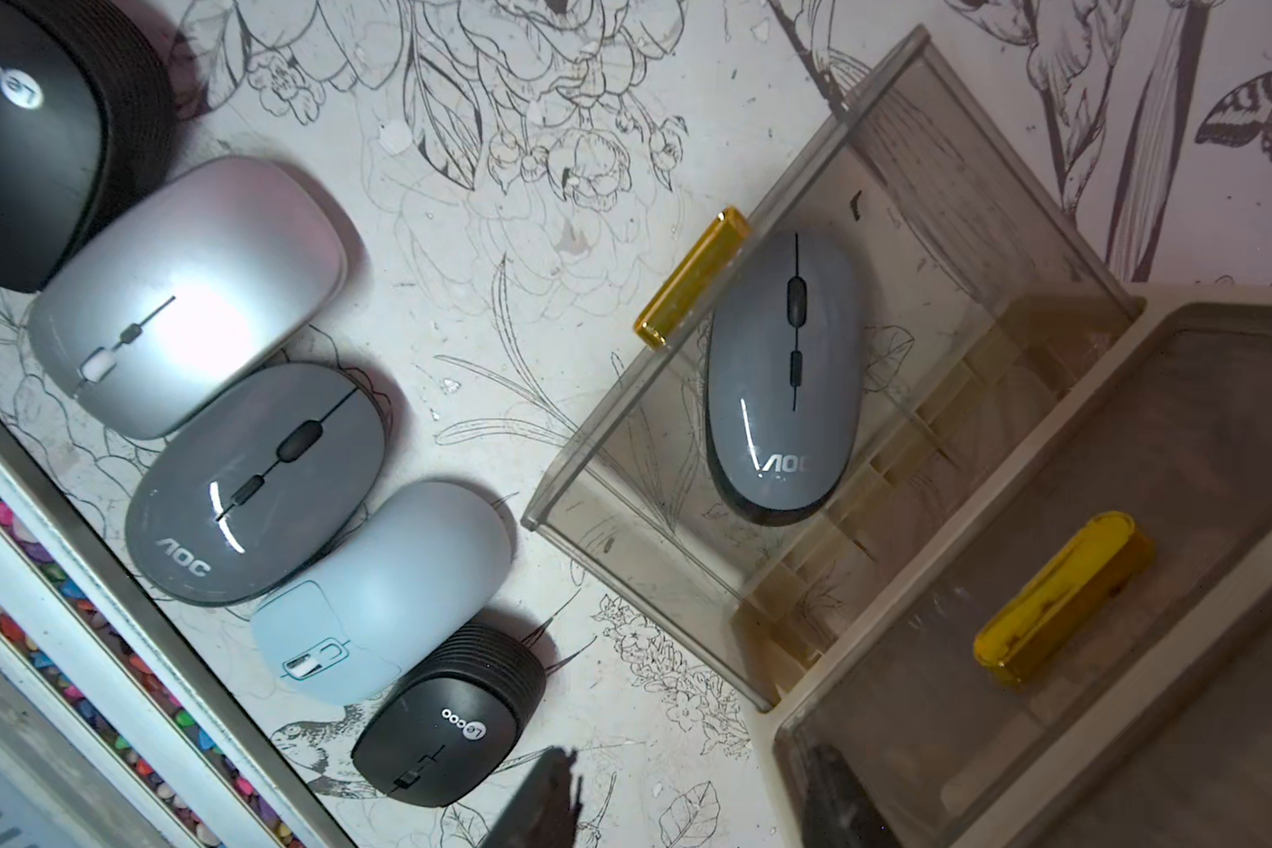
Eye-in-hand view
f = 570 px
Input: The camera is staying still. Which way should the black mouse at (445, 729) move so it's centred from side to side in the photo?
Output: Right.
Input: Tell me if the black mouse at (445, 729) is up or down from the grey mouse at (265, 471) in this photo.
Output: Down.
Input: Is the black mouse at (445, 729) less than 2.4 centimetres wide?
Output: No.
